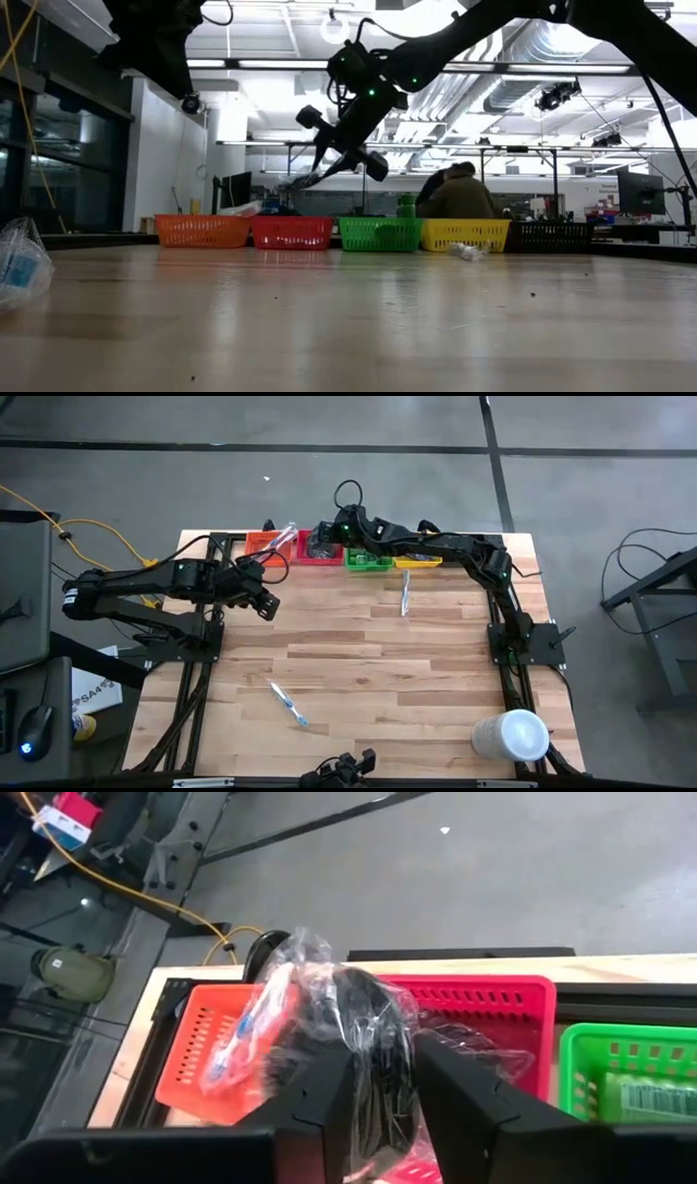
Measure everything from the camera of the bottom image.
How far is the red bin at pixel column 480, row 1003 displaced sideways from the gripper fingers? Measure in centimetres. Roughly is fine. 6 cm right.
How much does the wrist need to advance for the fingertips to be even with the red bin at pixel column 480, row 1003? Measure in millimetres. About 95 mm.
